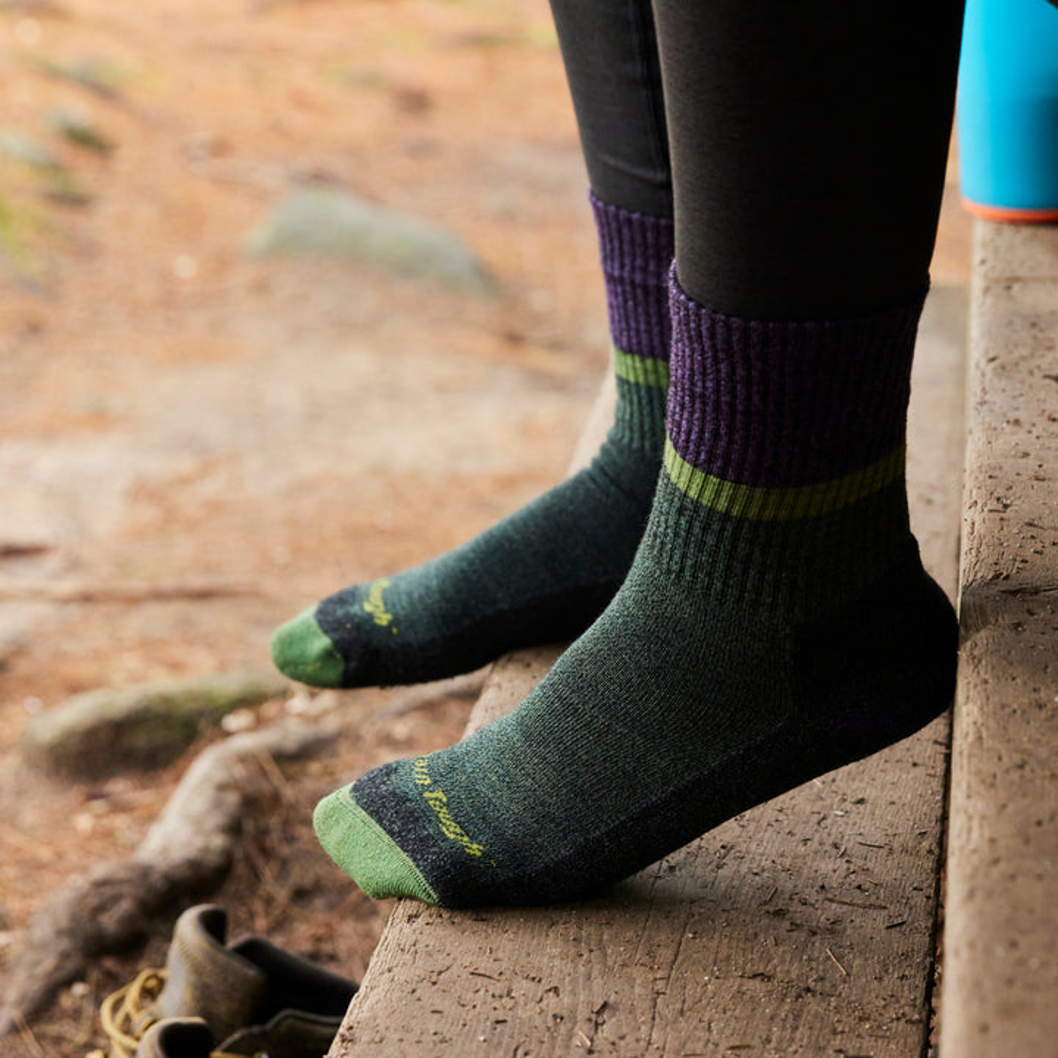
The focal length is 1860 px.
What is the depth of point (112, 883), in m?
1.064
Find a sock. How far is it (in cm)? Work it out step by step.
Pixel: (700, 637)
Edges: (457, 905), (920, 306)
Size in pixels = √((920 − 457)² + (905 − 306)²) = 757 px
Physical size ≈ 27.5 cm
Distance = focal length × physical size ÷ size in pixels = 1860 × 27.5 ÷ 757 = 67.6 cm
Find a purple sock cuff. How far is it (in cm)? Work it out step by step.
Pixel: (786, 393)
Edges: (669, 398), (910, 387)
Size in pixels = √((910 − 669)² + (398 − 387)²) = 241 px
Physical size ≈ 8.2 cm
Distance = focal length × physical size ÷ size in pixels = 1860 × 8.2 ÷ 241 = 63.3 cm
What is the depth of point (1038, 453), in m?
0.782
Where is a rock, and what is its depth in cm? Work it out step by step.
Pixel: (138, 723)
Edges: (24, 756), (285, 682)
Size in pixels = √((285 − 24)² + (756 − 682)²) = 271 px
Physical size ≈ 19.6 cm
Distance = focal length × physical size ÷ size in pixels = 1860 × 19.6 ÷ 271 = 134.5 cm
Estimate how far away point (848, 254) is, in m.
0.602
